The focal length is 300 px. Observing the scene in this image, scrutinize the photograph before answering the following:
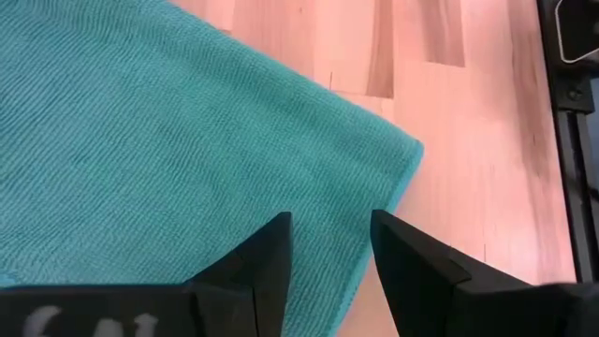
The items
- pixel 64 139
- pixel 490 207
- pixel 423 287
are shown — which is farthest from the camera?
pixel 490 207

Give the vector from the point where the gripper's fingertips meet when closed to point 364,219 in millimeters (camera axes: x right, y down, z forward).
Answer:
(17, 2, 21)

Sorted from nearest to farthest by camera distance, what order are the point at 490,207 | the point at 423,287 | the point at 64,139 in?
the point at 423,287 → the point at 64,139 → the point at 490,207

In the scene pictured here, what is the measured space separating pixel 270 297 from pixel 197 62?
4.47 inches

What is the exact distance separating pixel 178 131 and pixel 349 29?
0.105m

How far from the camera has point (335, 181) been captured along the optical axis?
0.133 m

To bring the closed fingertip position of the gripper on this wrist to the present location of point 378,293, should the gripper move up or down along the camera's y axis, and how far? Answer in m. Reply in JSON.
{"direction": "down", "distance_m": 0.034}

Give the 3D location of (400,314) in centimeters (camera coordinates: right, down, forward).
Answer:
(2.7, 3.9, 8.2)

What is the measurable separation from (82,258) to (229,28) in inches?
4.75

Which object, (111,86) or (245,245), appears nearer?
(245,245)

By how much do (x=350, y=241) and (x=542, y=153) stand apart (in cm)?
12.5

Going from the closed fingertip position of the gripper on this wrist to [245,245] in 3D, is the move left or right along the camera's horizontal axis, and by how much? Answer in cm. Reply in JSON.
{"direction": "left", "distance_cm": 2.4}

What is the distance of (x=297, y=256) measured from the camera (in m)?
0.123

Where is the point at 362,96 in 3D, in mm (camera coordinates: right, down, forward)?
(31, -38, 155)

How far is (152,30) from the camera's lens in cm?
13.8

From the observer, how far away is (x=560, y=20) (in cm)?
17.7

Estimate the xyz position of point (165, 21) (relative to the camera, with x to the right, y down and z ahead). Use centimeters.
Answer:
(-6.3, -6.9, 13.9)

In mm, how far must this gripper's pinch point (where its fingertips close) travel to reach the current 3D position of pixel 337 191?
25

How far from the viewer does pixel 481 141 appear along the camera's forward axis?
161 mm

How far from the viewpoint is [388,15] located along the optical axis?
0.561 ft

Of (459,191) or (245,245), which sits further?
(459,191)

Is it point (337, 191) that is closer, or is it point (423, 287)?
point (423, 287)

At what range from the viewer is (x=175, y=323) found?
0.036m

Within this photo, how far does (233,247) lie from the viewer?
0.121 m

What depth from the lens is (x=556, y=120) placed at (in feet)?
0.561

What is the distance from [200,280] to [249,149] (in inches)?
3.18

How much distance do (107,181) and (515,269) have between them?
0.191 m
